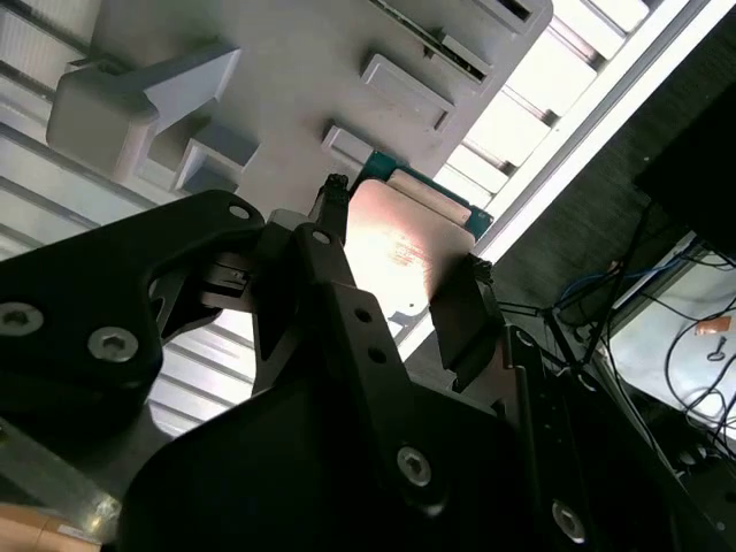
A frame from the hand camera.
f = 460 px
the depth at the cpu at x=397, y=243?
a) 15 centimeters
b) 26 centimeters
a
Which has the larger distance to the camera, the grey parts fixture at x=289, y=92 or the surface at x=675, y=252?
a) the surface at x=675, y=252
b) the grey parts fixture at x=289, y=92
a
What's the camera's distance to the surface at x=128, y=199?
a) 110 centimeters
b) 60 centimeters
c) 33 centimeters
c
